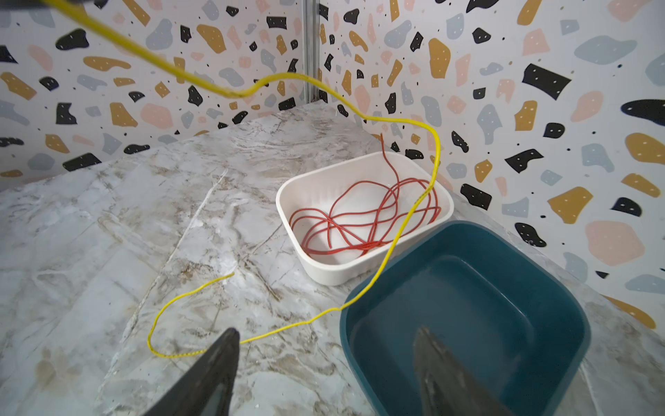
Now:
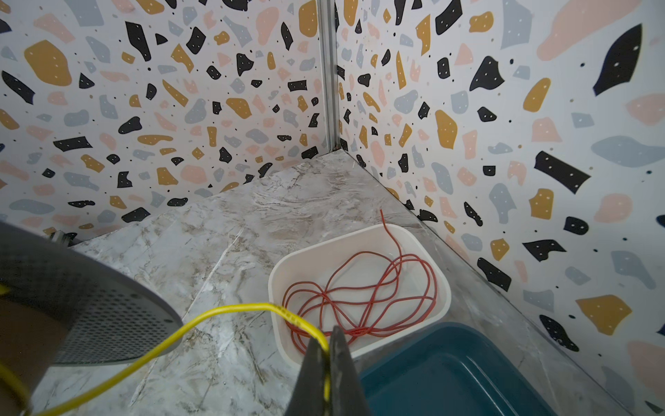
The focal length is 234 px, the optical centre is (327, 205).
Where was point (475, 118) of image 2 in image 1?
[469, 40]
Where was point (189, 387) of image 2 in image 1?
[194, 314]
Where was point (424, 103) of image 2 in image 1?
[417, 33]
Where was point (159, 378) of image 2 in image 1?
[154, 311]
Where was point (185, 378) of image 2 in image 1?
[188, 307]
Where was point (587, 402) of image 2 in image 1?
[556, 279]
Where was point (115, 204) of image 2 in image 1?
[54, 145]
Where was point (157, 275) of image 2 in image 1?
[128, 216]
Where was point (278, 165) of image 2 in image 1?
[254, 115]
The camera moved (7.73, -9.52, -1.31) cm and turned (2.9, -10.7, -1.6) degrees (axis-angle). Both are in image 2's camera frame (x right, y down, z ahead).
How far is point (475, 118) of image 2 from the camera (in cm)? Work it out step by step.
In image 1: (469, 40)
Lens distortion: small, but non-square pixels can throw off triangulation
Depth by eye ≈ 33.8 cm
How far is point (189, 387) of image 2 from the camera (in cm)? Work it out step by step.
In image 1: (194, 314)
Lens distortion: small, but non-square pixels can throw off triangulation
Depth by eye ≈ 31.8 cm
